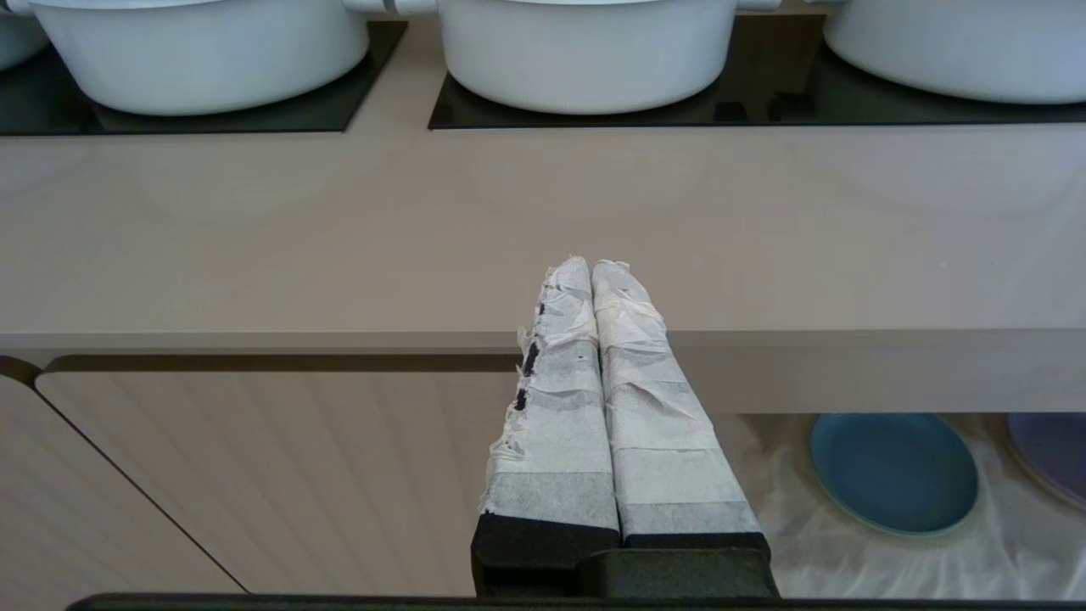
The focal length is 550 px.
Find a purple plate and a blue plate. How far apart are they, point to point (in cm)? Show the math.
Purple plate: at (1051, 453), depth ≈ 70.6 cm
Blue plate: at (892, 470), depth ≈ 71.0 cm
Gap in the image plane ≈ 20.2 cm
Depth gap = 71.0 − 70.6 = 0.4 cm
Straight-line distance = √(gap in the image plane² + depth gap²) = √(20.2² + 0.4²) = 20.2 cm
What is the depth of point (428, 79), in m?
0.608
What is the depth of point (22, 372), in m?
0.355
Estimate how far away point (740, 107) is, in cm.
54.7
